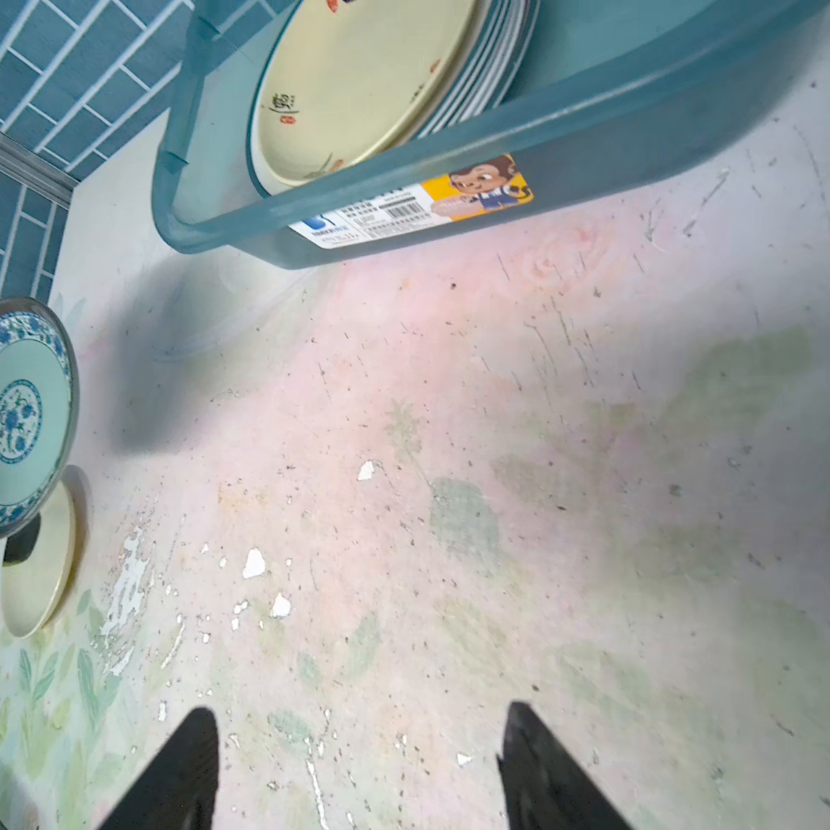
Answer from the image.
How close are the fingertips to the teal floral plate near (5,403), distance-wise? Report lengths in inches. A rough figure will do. 15 inches
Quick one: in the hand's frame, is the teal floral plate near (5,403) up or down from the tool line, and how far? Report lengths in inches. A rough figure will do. 2 inches down
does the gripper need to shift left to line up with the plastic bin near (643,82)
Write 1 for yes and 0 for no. 0
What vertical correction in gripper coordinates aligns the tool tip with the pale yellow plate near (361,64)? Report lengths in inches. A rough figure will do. 6 inches up
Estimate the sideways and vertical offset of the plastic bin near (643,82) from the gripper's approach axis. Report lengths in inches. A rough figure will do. 3 inches right, then 4 inches up
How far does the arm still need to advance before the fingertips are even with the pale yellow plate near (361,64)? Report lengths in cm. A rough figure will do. 29 centimetres
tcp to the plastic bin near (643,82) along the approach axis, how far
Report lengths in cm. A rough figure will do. 11 centimetres
